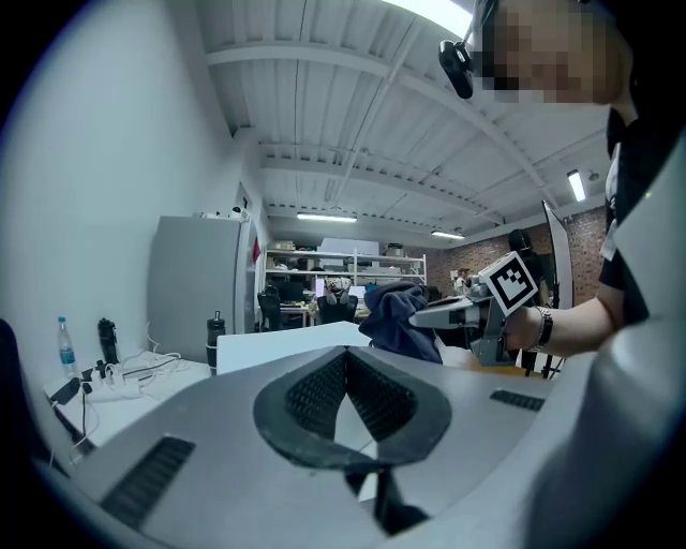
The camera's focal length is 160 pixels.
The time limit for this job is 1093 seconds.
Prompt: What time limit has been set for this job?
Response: The time limit is 1093 seconds.

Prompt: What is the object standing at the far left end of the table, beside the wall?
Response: It is a clear plastic bottle with a blue label.

Prompt: Where along the depth axis is the cloth near (396, 318), counting from the camera? (Unit: m)
Response: approx. 0.24 m

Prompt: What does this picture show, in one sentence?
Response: A wide-angle view from a gripper in a workshop-like office, where a person at the right uses another gripper bearing a square black-and-white marker to handle a dark blue cloth.

